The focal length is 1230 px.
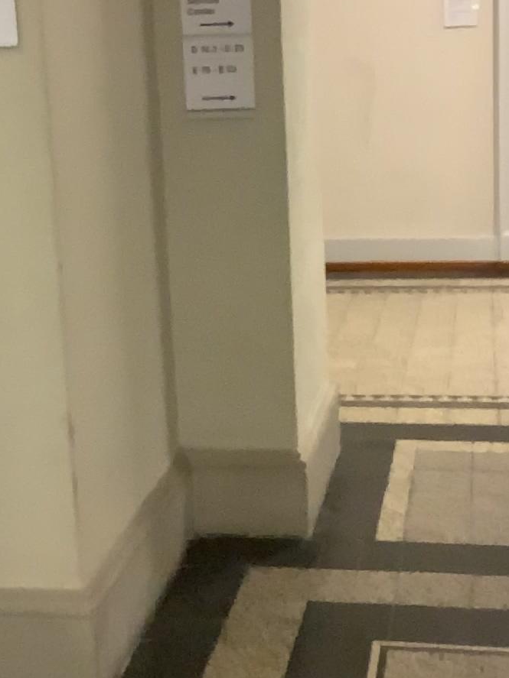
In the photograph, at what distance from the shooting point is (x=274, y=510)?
381cm

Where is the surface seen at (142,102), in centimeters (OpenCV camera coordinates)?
(-31, -66, 342)

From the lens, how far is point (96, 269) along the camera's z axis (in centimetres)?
301

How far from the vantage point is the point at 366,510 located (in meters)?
3.98

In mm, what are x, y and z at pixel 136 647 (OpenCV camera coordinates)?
(-296, 779, 3175)

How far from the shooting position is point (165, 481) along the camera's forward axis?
3.55 metres

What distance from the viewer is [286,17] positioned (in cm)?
371

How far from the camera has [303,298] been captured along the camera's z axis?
3801mm

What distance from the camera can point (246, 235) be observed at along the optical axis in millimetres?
3707

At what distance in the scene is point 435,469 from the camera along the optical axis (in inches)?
169

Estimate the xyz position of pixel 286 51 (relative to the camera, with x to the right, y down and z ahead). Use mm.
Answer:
(97, -881, 3717)

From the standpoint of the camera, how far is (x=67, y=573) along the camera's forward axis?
293 cm
